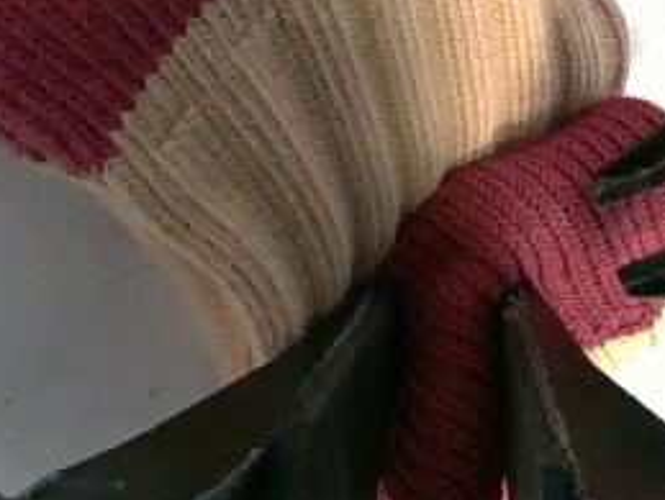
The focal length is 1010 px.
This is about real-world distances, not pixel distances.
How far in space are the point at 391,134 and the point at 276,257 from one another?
0.022 m

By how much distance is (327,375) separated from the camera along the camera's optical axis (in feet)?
0.354

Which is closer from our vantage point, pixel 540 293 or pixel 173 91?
pixel 173 91

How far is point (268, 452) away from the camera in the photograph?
8.8cm

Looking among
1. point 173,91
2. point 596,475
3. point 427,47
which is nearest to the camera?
point 596,475

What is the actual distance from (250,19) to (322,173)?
0.023 m

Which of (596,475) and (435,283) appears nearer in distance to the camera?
(596,475)

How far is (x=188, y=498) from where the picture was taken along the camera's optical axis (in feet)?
0.248

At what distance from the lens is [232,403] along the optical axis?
0.329ft

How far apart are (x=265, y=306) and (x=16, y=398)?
0.101ft

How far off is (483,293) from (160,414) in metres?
0.047

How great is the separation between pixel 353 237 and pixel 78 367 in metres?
0.037

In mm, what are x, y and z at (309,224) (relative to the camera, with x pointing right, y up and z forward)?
(-2, 3, 123)

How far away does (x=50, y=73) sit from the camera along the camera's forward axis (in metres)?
0.094

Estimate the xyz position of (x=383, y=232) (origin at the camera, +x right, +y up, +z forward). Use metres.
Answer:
(0.007, 0.002, 0.135)

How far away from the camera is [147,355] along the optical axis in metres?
0.136

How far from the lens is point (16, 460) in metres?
0.130

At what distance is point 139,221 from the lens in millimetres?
110

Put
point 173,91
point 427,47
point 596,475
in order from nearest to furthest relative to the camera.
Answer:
point 596,475, point 173,91, point 427,47

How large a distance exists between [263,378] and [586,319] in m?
0.055

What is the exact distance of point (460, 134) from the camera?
13.9 cm

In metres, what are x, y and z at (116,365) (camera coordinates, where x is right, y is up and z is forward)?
(-0.027, -0.014, 0.133)

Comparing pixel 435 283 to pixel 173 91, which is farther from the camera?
pixel 435 283
